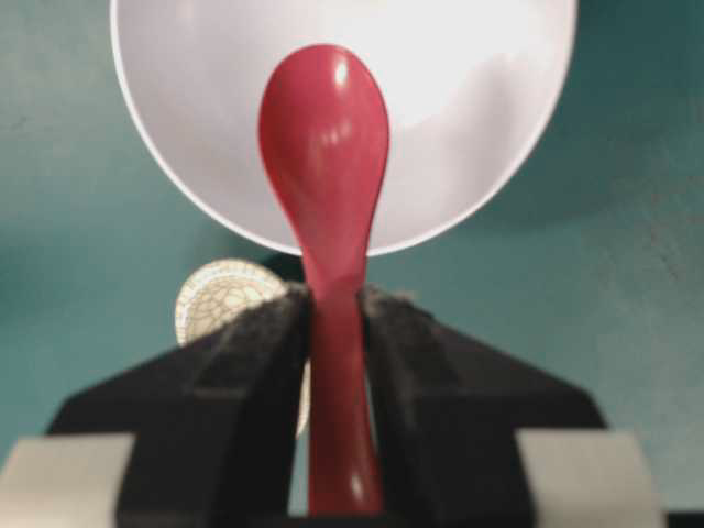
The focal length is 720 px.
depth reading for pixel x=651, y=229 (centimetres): 29.4
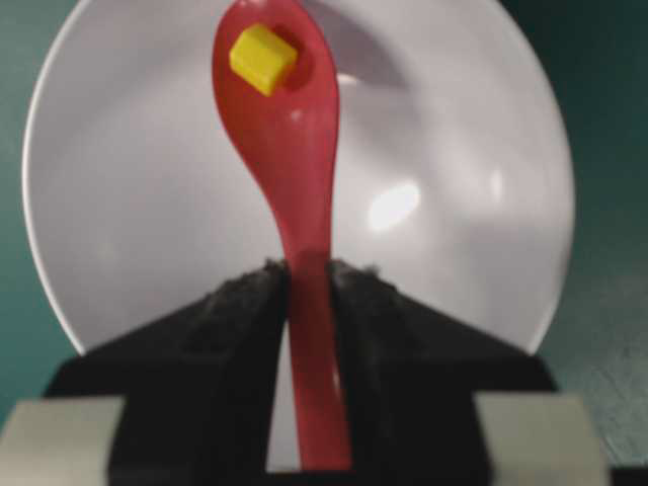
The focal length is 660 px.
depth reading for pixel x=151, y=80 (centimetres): 22.1
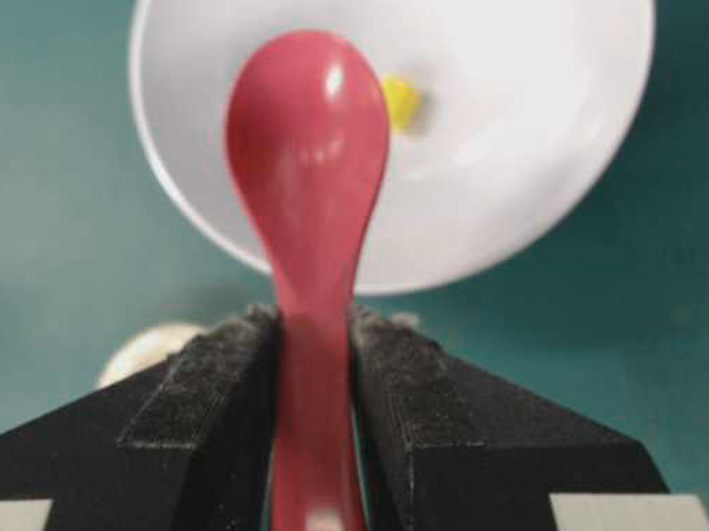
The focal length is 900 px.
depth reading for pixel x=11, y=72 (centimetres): 37.5
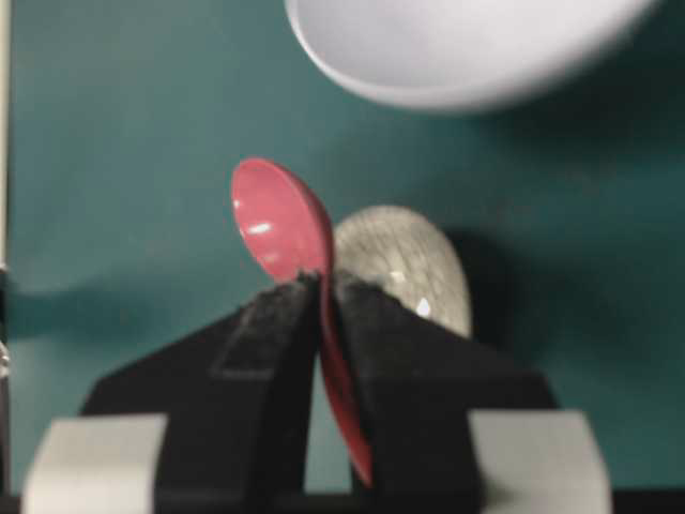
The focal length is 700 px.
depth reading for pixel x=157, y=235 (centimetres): 36.8
